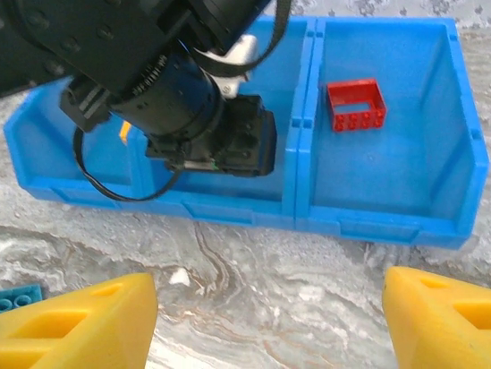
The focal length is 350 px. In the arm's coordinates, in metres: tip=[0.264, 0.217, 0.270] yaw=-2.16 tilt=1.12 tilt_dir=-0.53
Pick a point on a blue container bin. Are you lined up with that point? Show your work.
Blue container bin: at (402, 183)
Spot straight below the gripper: below the image
Offset right in the image ≈ 0.122 m
Offset up in the image ≈ 0.188 m
Image right, in the arm's axes = (cos(yaw), sin(yaw)) = (cos(-2.16), sin(-2.16)) = (-0.556, -0.831)
Image up, in the arm's axes = (-sin(yaw), cos(yaw)) = (0.831, -0.556)
Move = offset right × image right + offset up × image up = 0.122 × (-0.556, -0.831) + 0.188 × (0.831, -0.556) = (0.088, -0.206) m
Goal = tip + move = (0.264, 0.217) + (0.088, -0.206) = (0.352, 0.011) m
Length of the move = √(0.088² + (-0.206)²) = 0.224 m
Lined up (within 0.02 m)? 0.224 ≥ 0.02, so no
